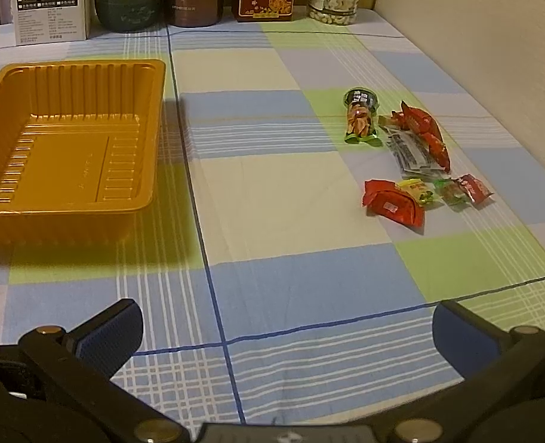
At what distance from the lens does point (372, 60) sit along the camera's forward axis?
703 mm

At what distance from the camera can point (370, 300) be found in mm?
361

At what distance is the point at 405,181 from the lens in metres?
0.47

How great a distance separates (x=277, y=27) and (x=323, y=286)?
0.57 meters

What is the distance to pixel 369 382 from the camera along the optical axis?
308 mm

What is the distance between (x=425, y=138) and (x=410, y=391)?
0.31 meters

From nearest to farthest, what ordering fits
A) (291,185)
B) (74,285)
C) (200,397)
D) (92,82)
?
(200,397) → (74,285) → (291,185) → (92,82)

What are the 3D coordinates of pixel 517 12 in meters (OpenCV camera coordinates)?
(0.355, -0.300, 0.526)

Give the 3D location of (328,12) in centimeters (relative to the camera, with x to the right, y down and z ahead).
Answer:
(10.6, -40.1, 78.7)

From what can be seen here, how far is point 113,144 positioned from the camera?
0.48m

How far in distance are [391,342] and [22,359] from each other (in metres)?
0.30

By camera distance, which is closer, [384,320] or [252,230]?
[384,320]

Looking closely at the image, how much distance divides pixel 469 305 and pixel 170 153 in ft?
1.12

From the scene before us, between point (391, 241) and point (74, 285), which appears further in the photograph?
point (391, 241)

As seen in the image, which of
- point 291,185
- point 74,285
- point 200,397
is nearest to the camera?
point 200,397

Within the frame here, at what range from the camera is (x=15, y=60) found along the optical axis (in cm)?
60.4

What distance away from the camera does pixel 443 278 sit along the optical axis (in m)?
0.38

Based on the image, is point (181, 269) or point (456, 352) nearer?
point (456, 352)

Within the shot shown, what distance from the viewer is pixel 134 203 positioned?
0.33 meters

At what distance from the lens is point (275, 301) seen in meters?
0.35

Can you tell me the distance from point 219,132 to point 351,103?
180 millimetres

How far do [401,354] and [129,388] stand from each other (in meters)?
0.20

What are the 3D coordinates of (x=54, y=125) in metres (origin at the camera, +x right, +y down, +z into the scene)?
(-0.267, -0.113, 0.490)
